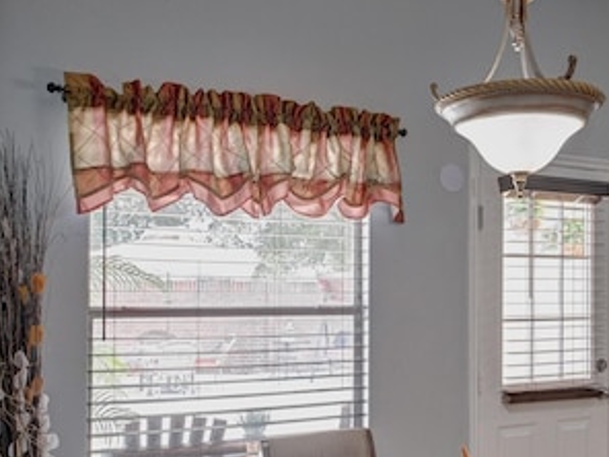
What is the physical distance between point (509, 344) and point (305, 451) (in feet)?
4.23

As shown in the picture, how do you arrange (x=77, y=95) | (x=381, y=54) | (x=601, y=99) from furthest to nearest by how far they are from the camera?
1. (x=381, y=54)
2. (x=77, y=95)
3. (x=601, y=99)

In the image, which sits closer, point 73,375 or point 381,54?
point 73,375

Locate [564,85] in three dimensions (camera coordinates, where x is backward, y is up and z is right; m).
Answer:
(-1.56, 0.31, 0.56)

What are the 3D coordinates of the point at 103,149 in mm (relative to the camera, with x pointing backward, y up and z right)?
(-2462, 244, -627)

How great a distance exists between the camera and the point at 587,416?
3.28 metres

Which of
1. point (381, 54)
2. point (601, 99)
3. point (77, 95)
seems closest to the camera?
point (601, 99)

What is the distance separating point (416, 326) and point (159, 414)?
1.06 meters

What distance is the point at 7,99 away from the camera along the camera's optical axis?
2488 mm

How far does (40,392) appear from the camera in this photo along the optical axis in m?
2.06

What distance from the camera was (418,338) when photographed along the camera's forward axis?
2942 mm

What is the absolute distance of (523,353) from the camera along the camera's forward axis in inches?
125

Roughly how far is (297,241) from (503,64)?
1.28m

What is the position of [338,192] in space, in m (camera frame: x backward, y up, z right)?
(-2.75, 0.13, 0.13)

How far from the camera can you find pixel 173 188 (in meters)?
2.53

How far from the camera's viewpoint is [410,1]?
3.09m

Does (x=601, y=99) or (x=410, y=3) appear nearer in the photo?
(x=601, y=99)

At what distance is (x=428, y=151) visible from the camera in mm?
3028

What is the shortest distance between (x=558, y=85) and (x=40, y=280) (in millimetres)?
1432

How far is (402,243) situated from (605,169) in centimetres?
117

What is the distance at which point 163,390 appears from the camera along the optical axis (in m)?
2.58

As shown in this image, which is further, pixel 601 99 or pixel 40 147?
pixel 40 147

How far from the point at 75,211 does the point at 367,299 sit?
111cm
